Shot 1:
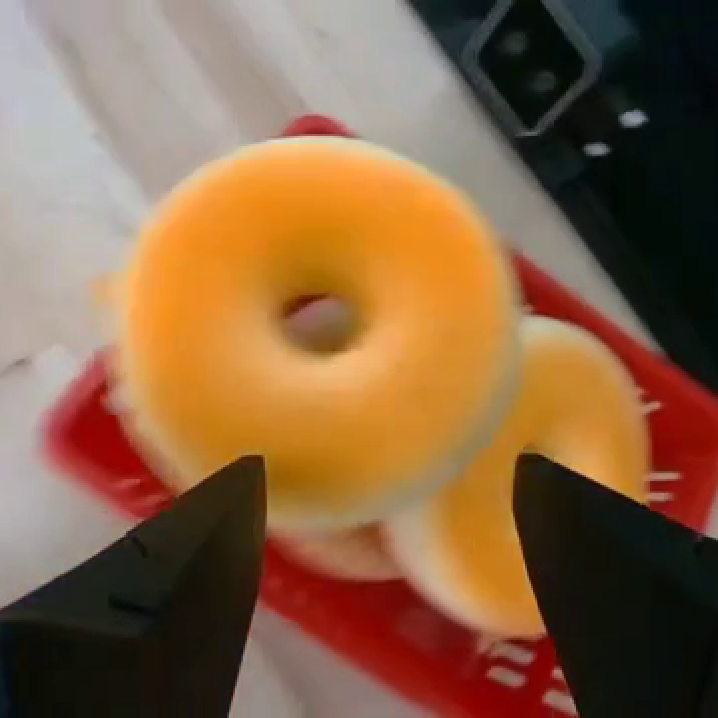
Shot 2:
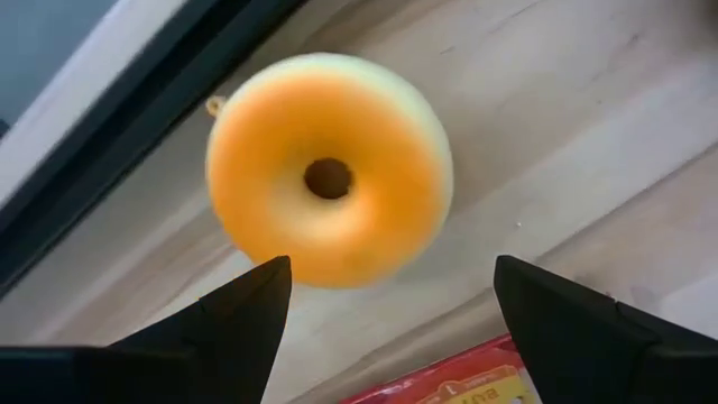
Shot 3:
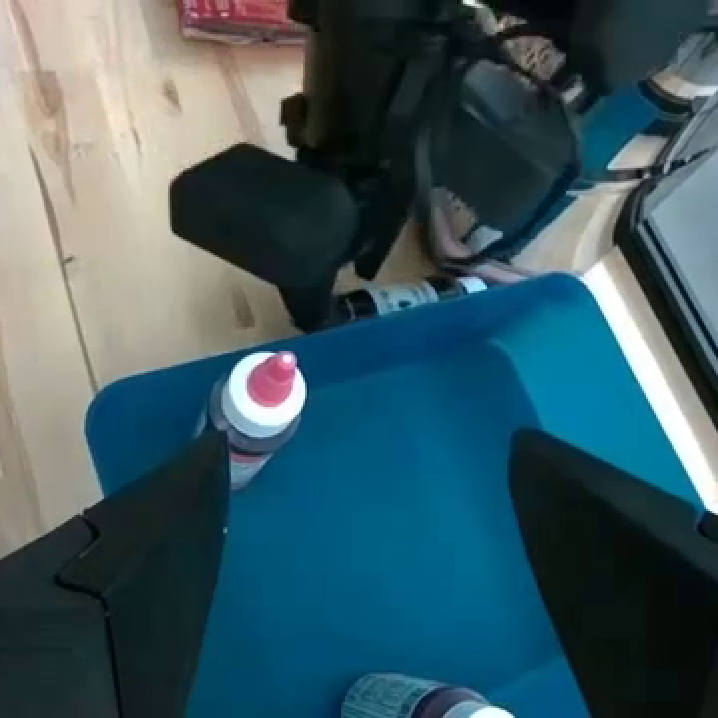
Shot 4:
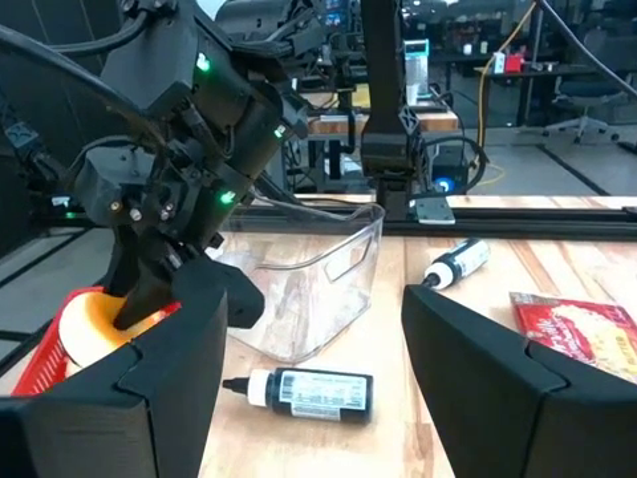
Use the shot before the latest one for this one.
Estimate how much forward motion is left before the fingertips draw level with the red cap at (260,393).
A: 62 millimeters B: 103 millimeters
B

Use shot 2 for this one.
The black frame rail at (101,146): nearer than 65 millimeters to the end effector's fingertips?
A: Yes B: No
B

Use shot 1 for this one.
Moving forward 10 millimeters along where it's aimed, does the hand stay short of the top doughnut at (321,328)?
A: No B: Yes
B

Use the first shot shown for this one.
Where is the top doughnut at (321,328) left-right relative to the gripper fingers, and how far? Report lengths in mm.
left: 13 millimeters

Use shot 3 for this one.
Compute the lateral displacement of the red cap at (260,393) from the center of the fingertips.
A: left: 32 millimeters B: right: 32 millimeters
A

